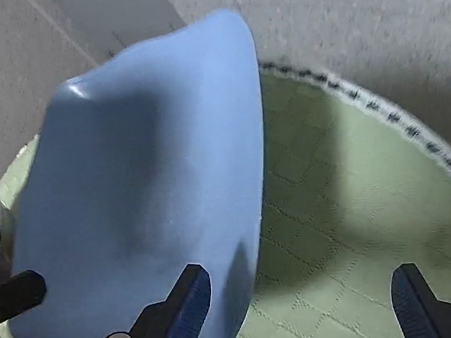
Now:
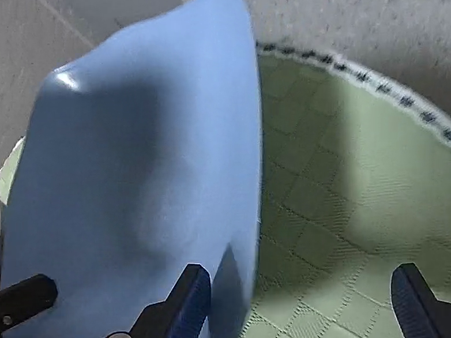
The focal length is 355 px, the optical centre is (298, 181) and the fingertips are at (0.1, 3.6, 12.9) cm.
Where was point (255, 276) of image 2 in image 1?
[256, 275]
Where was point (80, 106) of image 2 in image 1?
[89, 115]
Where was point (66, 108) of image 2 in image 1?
[76, 116]
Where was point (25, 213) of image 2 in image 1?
[36, 217]
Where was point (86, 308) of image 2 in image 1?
[86, 307]
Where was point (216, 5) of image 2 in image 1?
[222, 27]
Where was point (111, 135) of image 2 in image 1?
[120, 143]
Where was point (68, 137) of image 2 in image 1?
[79, 144]
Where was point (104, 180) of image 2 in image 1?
[113, 187]
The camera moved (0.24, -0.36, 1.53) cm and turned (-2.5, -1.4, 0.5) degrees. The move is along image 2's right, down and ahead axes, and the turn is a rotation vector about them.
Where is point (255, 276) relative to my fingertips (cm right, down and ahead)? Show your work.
Match in image 1: (256, 275)
Lens distortion: small
Corrected for the turn = (256, 275) rotated by (2.5, 1.4, -0.5) degrees = (266, 259)
Disparity in y = 259 - 276 = -17 px
Pixels from centre = 259 - 181 = 78 px
Depth = (focal length × move down - pixels from centre × move ahead) / disparity = (355 × (-0.36) - 78 × 1.53) / (-17) = (-127.8 - 119.34) / (-17) = -247.14 / (-17) = 14.5 cm
Right of the camera = (x - centre x) × depth / focal length = (255 - 298) × 14.5 / 355 = -1.8 cm
Down from the camera = (y - centre y) × depth / focal length = (276 - 181) × 14.5 / 355 = 3.9 cm
Offset = (right, down, depth) - fingertips = (-1.8, 3.9, 14.5) - (0.1, 3.6, 12.9) = (-1.9, 0.3, 1.6) cm
Between the fingers? maybe
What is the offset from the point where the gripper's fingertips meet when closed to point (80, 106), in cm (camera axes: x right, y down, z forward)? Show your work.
Match in image 1: (89, 115)
Lens distortion: too large to triangulate
Depth ≈ 18.9 cm
Right of the camera ≈ -13.7 cm
Down from the camera ≈ -4.7 cm
Offset = (right, down, depth) - fingertips = (-13.7, -4.7, 18.9) - (0.1, 3.6, 12.9) = (-13.8, -8.3, 6.0) cm
Between the fingers? no
